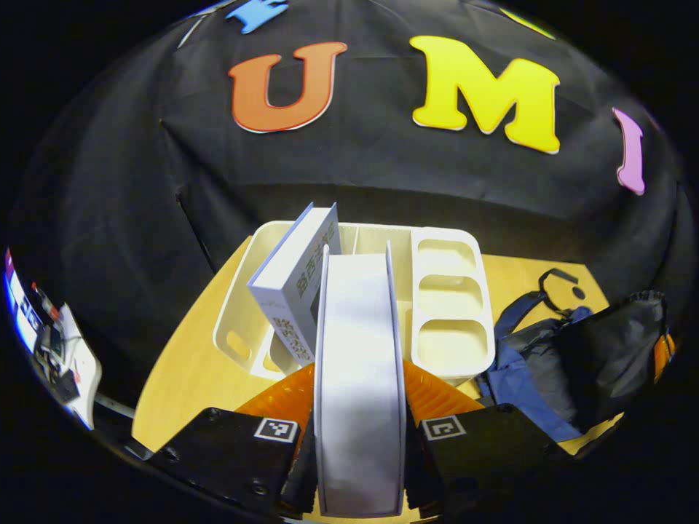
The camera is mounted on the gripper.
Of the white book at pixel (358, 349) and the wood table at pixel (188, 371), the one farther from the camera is the wood table.
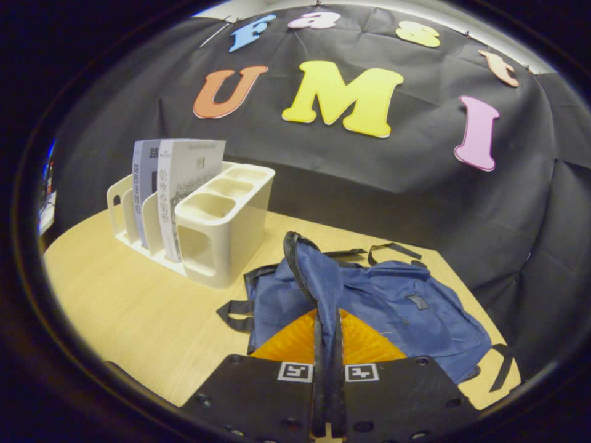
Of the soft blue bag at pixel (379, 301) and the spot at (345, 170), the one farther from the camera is the spot at (345, 170).
